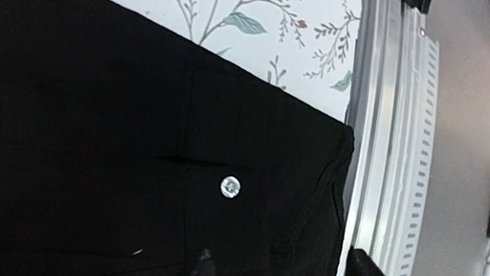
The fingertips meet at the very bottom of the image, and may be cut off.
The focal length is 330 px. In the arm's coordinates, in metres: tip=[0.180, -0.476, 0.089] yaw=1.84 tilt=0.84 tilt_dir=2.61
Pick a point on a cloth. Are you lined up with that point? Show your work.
Cloth: at (115, 126)
Spot straight below the gripper: (186, 213)
Gap right in the image ≈ -0.036 m
Gap up in the image ≈ 0.044 m
Image right, in the arm's axes = (cos(yaw), sin(yaw)) = (cos(1.84), sin(1.84)) = (-0.266, 0.964)
Image up, in the arm's axes = (-sin(yaw), cos(yaw)) = (-0.964, -0.266)
Move = gap right * image right + gap up * image up = -0.036 * (-0.266, 0.964) + 0.044 * (-0.964, -0.266) = (-0.033, -0.046) m
Goal = tip + move = (0.180, -0.476) + (-0.033, -0.046) = (0.147, -0.522) m
Length of the move = sqrt((-0.033)^2 + (-0.046)^2) = 0.057 m
Lined up (within 0.02 m)? 0.057 >= 0.02, so no
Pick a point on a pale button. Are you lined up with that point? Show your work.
Pale button: at (230, 186)
Spot straight below the gripper: (186, 213)
Gap right in the image ≈ 0.025 m
Gap up in the image ≈ 0.013 m
Image right, in the arm's axes = (cos(yaw), sin(yaw)) = (cos(1.84), sin(1.84)) = (-0.266, 0.964)
Image up, in the arm's axes = (-sin(yaw), cos(yaw)) = (-0.964, -0.266)
Move = gap right * image right + gap up * image up = 0.025 * (-0.266, 0.964) + 0.013 * (-0.964, -0.266) = (-0.019, 0.021) m
Goal = tip + move = (0.180, -0.476) + (-0.019, 0.021) = (0.161, -0.455) m
Length of the move = sqrt((-0.019)^2 + 0.021^2) = 0.028 m
Lined up (within 0.02 m)? 0.028 >= 0.02, so no
